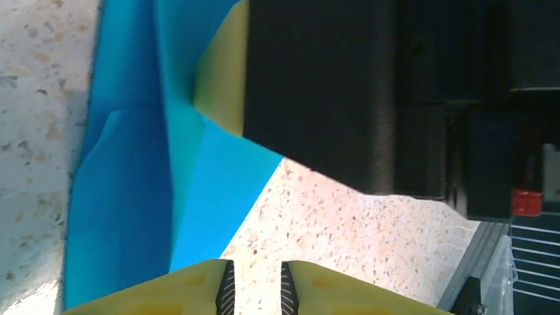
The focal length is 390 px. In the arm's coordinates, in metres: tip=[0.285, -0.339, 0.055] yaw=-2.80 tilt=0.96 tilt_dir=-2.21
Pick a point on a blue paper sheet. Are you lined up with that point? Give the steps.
Blue paper sheet: at (167, 186)
Where the gripper would land if it went straight down: (150, 243)
Gap right in the picture: about 0.005 m
Gap up in the picture: about 0.018 m
Picture right, in the arm's axes = (cos(yaw), sin(yaw)) = (cos(-2.80), sin(-2.80)) = (-0.942, -0.335)
Picture up, in the arm's axes = (-sin(yaw), cos(yaw)) = (0.335, -0.942)
Move = gap right * picture right + gap up * picture up = 0.005 * (-0.942, -0.335) + 0.018 * (0.335, -0.942) = (0.001, -0.019) m
Target = tip + move = (0.285, -0.339) + (0.001, -0.019) = (0.286, -0.358) m
Length of the move = sqrt(0.001^2 + (-0.019)^2) = 0.019 m
Lined up (within 0.02 m)? 0.019 < 0.02, so yes
